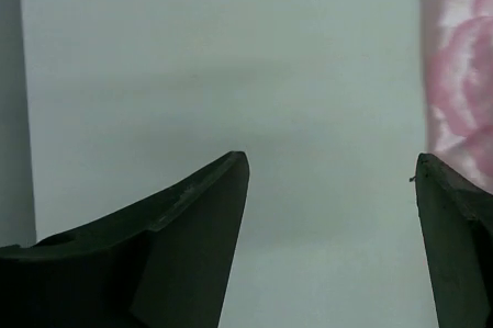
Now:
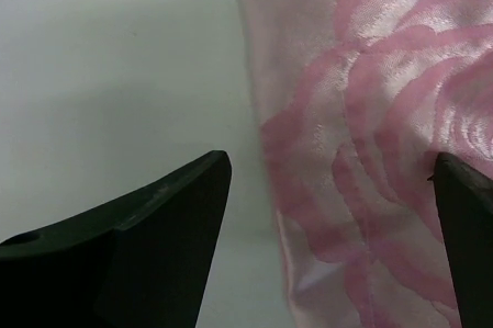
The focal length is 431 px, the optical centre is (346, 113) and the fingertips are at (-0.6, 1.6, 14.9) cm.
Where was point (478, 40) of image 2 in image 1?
out of view
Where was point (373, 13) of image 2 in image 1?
[491, 4]
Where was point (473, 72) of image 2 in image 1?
out of view
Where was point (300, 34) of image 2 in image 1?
[451, 12]
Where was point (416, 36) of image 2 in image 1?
out of view
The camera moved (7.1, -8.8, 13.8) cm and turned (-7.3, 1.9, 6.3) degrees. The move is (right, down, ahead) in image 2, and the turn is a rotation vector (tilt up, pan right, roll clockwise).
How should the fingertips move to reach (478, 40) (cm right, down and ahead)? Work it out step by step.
In image 1: out of view, so can't triangulate
Depth ≈ 14.9 cm
Right of the camera = (x − centre x) × depth / focal length = (478 − 346) × 14.9 / 431 = 4.6 cm
Down from the camera = (y − centre y) × depth / focal length = (40 − 113) × 14.9 / 431 = -2.5 cm
From the fingertips = (right, down, depth) − fingertips = (4.6, -2.5, 14.9) − (-0.6, 1.6, 14.9) = (5.2, -4.1, 0.0) cm
Between the fingers? no
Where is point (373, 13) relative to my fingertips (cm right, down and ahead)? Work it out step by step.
In image 1: (491, 4)
Lens distortion: small
Corrected for the turn = (491, 4) rotated by (7.3, -1.9, -6.3) degrees = (465, -70)
Disparity in x = 465 − 373 = 92 px
Pixels from centre = 465 − 346 = 119 px
Depth = (focal length × move right − pixels from centre × move ahead) / disparity = (431 × 7.1 − 119 × 13.8) / 92 = (3060.1 − 1642.2) / 92 = 1417.9 / 92 = 15.4 cm
Right of the camera = (x − centre x) × depth / focal length = (373 − 346) × 15.4 / 431 = 1.0 cm
Down from the camera = (y − centre y) × depth / focal length = (13 − 113) × 15.4 / 431 = -3.6 cm
From the fingertips = (right, down, depth) − fingertips = (1.0, -3.6, 15.4) − (-0.6, 1.6, 14.9) = (1.6, -5.2, 0.5) cm
Between the fingers? no
